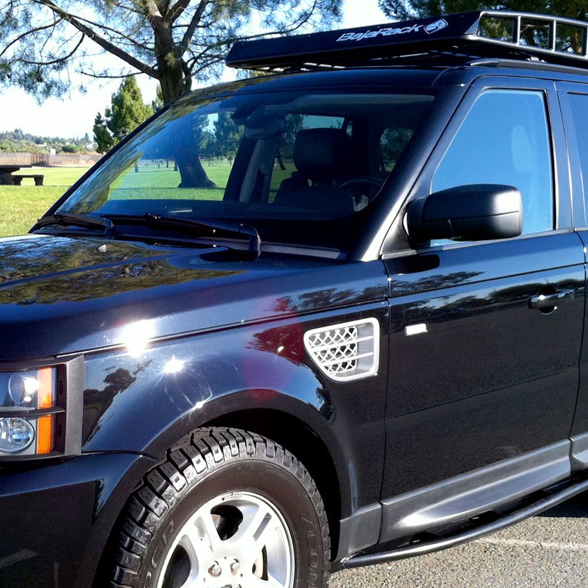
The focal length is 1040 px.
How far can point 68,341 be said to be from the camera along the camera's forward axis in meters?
2.53

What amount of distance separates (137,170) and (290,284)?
146 cm

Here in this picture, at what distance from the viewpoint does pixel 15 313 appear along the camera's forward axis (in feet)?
8.55

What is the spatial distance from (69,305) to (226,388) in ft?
1.52

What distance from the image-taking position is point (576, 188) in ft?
13.5

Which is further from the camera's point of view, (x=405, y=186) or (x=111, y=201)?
(x=111, y=201)

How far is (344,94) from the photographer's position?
387 centimetres

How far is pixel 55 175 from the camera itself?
4571 cm

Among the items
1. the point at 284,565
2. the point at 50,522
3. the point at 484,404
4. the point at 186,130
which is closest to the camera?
the point at 50,522

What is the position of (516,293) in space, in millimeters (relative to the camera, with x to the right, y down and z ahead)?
(783, -1, 3631)

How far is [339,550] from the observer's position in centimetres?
320

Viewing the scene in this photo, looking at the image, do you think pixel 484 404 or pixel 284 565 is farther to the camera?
pixel 484 404

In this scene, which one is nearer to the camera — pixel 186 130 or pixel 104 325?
pixel 104 325

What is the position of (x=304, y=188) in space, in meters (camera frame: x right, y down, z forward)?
(0.04, -0.37, 3.71)

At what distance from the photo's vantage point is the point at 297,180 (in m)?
3.77

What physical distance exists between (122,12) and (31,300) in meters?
15.7

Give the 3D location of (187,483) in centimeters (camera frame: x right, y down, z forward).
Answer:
(-28, 49, 268)

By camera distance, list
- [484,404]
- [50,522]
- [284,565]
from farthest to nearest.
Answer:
[484,404], [284,565], [50,522]

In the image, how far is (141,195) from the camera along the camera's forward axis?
4045 millimetres

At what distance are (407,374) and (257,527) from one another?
2.28 ft

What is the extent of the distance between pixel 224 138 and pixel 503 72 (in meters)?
1.11

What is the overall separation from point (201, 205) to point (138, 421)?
1.37 metres

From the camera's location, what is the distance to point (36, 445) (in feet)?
8.15
